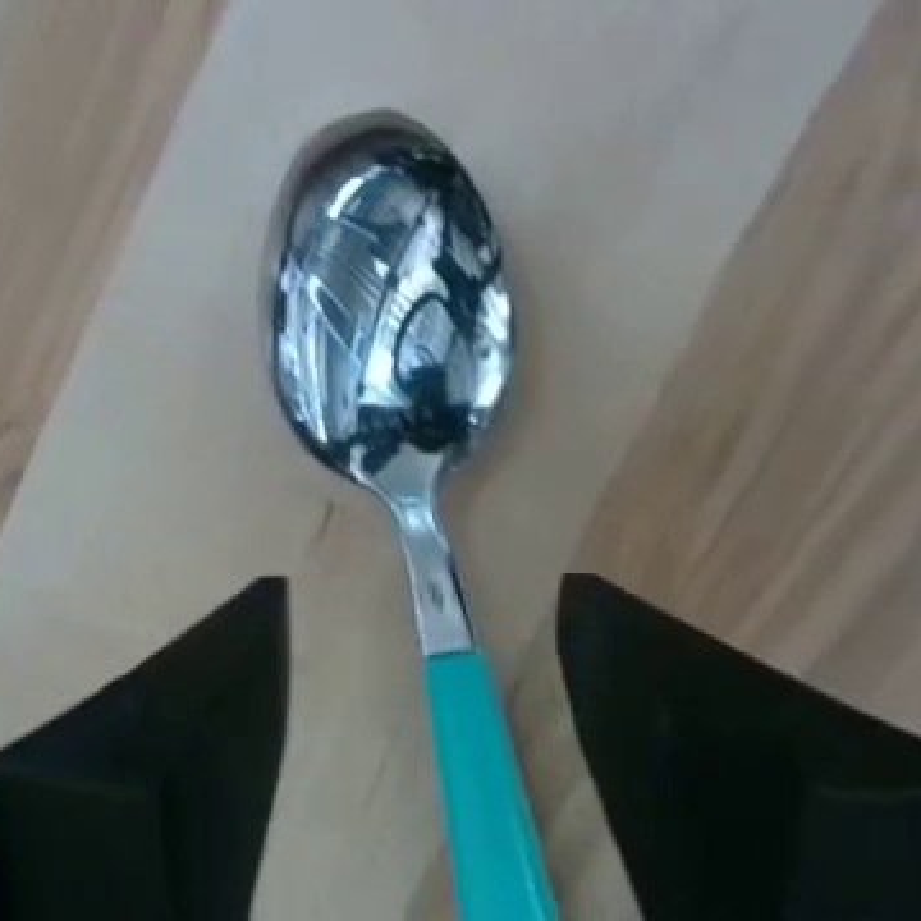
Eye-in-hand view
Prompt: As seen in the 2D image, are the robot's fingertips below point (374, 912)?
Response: No.

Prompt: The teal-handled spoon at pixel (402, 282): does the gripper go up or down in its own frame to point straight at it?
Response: Up.

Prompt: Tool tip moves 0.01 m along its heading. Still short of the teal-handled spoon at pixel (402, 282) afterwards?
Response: Yes.

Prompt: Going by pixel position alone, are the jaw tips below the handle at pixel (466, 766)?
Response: No.

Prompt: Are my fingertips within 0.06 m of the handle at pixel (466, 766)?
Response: Yes.

